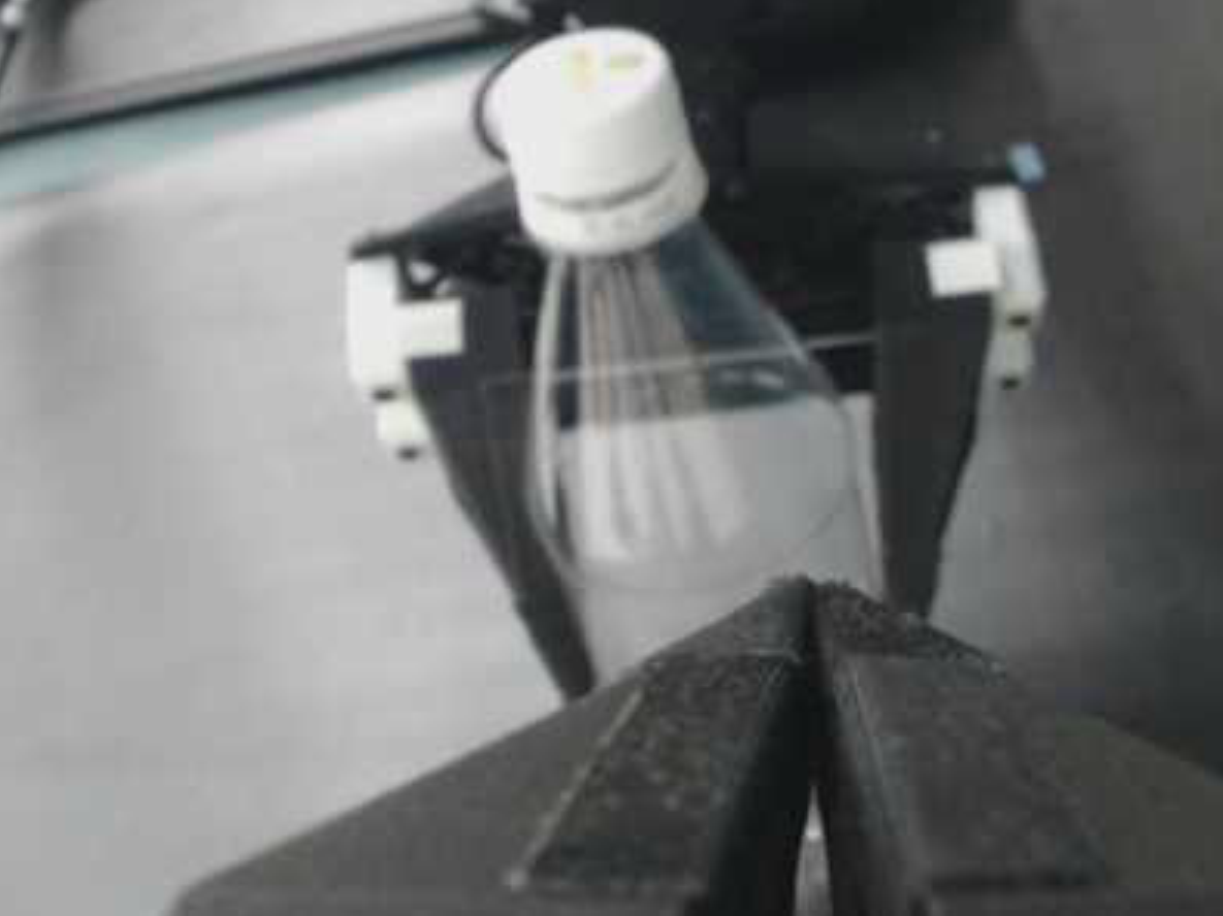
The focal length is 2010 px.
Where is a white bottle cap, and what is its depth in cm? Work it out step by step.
Pixel: (592, 128)
Edge pixels: (563, 35), (630, 248)
Size in the image = √((630 − 563)² + (248 − 35)²) = 223 px
Real size ≈ 3.7 cm
Distance = focal length × real size ÷ size in the image = 2010 × 3.7 ÷ 223 = 33.3 cm
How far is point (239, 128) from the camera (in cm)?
81.0
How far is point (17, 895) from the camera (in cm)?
51.4
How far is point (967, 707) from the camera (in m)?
0.117
